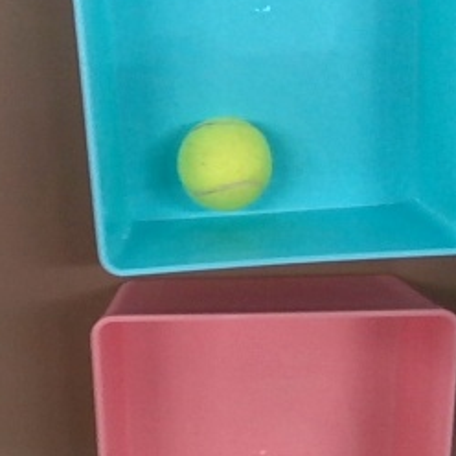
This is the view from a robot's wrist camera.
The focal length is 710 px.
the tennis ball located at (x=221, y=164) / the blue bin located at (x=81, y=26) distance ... 132 millimeters
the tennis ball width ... 65 millimeters
